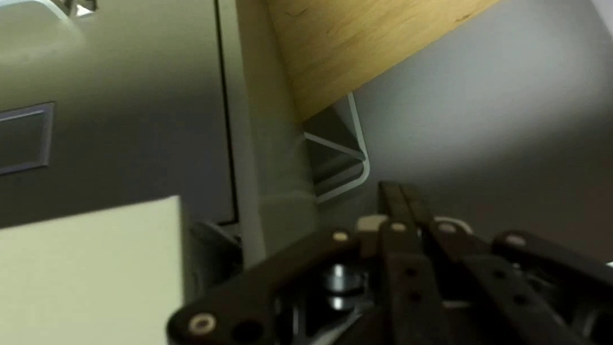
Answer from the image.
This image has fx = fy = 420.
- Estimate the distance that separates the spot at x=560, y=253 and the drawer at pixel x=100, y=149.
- 30.2 cm.
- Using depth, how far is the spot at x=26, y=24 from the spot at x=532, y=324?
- 44.1 cm.
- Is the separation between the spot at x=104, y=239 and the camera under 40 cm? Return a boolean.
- True
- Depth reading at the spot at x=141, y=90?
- 32.7 cm.
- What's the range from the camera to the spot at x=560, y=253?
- 11.3 cm.
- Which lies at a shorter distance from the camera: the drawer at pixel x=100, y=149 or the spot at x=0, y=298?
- The spot at x=0, y=298.
